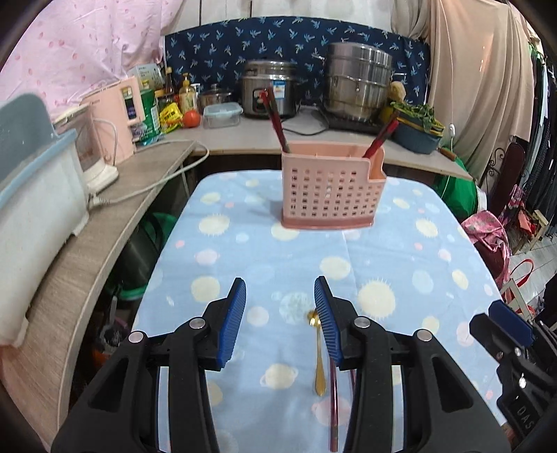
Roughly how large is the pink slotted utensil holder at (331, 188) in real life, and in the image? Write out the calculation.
Actual size ≈ 15.9 cm
Edges: (333, 229), (334, 142)
Size in pixels = √((334 - 333)² + (229 - 142)²) = 87 px
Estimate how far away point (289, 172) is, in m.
0.323
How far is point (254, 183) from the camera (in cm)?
51.3
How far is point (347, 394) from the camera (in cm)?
18.5
